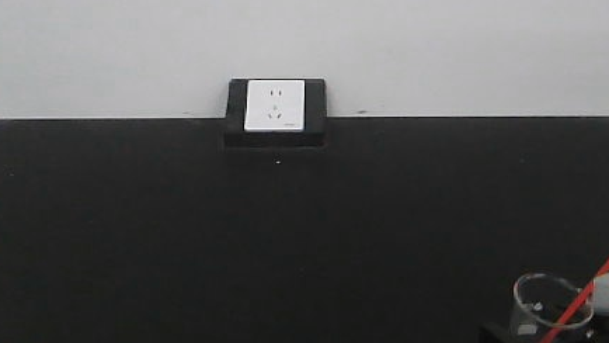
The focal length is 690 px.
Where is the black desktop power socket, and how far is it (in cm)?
(260, 111), 101.6 cm
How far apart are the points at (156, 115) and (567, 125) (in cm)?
64.9
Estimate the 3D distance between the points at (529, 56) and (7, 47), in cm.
79.2
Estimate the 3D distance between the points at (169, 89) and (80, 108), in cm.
15.0
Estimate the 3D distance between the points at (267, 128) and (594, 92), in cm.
51.5
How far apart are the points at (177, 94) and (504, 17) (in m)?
0.52
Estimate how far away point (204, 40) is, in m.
1.04
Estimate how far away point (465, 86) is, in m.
1.08
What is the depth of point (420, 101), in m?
1.09
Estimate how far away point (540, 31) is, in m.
1.04
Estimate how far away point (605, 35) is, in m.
1.05
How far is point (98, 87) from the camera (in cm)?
107.3
